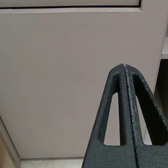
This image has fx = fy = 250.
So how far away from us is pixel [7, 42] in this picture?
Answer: Roughly 50.9cm
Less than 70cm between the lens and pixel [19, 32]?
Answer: Yes
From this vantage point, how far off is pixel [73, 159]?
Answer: Roughly 84.6cm
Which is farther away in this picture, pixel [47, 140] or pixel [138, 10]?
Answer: Pixel [47, 140]
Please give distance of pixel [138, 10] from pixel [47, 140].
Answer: Roughly 48.2cm
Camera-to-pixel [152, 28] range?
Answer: Roughly 48.0cm
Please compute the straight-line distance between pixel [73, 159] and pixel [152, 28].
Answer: Roughly 54.8cm
